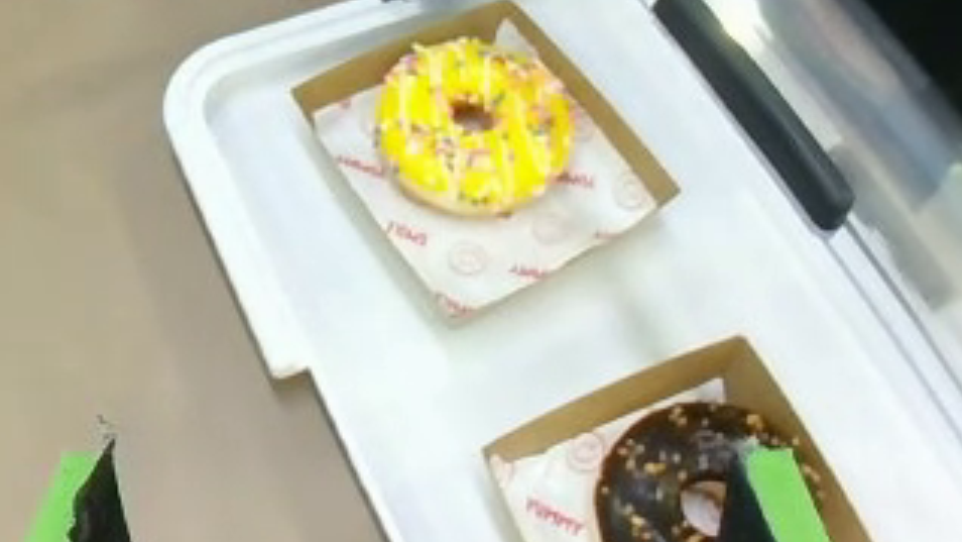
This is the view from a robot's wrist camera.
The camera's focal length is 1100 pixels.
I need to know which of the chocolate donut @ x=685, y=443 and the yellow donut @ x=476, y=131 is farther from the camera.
The yellow donut is further.
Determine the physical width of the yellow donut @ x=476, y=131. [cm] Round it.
Just about 9cm.
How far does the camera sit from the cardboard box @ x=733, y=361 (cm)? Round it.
About 44cm from the camera.
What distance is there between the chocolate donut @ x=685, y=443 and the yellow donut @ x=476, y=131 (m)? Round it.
About 0.17m, straight-line.
